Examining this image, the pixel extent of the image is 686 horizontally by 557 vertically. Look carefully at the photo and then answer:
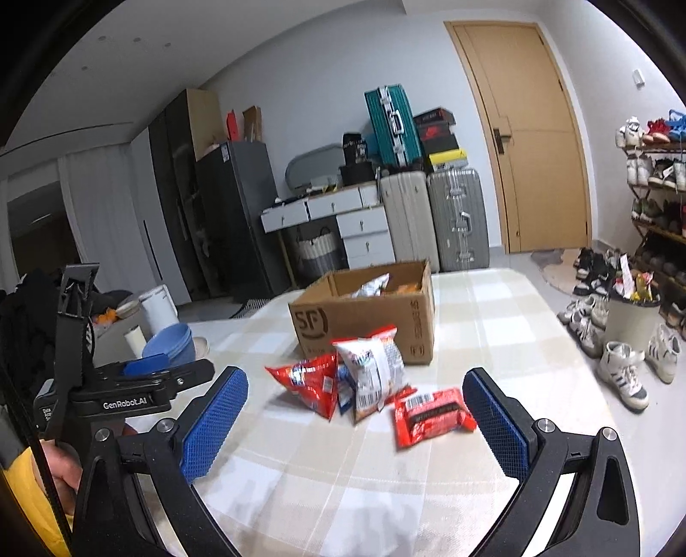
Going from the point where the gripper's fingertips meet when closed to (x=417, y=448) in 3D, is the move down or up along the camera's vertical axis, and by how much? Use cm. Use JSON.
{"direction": "down", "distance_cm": 12.9}

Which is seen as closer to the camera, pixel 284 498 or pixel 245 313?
pixel 284 498

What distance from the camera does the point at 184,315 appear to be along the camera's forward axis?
2.727 meters

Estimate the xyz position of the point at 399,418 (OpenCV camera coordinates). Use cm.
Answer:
(5.4, 14.3, 28.1)

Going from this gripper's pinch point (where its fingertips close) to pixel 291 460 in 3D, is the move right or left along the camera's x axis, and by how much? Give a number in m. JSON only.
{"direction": "left", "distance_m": 0.075}

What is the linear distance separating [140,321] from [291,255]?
168.9 cm

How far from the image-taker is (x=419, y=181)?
173.5cm

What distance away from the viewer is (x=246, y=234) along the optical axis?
2320 millimetres

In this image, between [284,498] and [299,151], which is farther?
[299,151]

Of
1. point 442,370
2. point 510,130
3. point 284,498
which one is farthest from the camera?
point 510,130

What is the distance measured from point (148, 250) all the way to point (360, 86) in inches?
134.39

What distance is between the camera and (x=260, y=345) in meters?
0.566

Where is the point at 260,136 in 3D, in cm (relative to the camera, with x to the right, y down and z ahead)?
(-104.8, -180.5, 243.1)

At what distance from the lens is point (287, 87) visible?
2128mm

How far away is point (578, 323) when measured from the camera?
92.8cm

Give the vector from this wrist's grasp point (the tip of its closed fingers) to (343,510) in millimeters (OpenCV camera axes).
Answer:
(-10, 171, 63)

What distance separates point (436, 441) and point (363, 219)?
1898 millimetres

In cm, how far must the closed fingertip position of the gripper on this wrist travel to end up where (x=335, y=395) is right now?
22.9

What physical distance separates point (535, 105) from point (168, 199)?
4.194 metres

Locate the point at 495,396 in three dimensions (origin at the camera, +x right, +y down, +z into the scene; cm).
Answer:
(5.1, 3.6, 8.0)

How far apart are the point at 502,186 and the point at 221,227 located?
2.769 metres

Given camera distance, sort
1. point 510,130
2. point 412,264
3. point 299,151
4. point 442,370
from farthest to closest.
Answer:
point 299,151, point 510,130, point 412,264, point 442,370

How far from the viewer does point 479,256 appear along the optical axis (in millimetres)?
1813

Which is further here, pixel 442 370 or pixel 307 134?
pixel 307 134

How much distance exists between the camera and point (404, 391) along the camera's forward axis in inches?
13.11

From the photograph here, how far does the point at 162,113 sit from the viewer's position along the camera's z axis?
2112 mm

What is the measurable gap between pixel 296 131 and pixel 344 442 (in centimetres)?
287.5
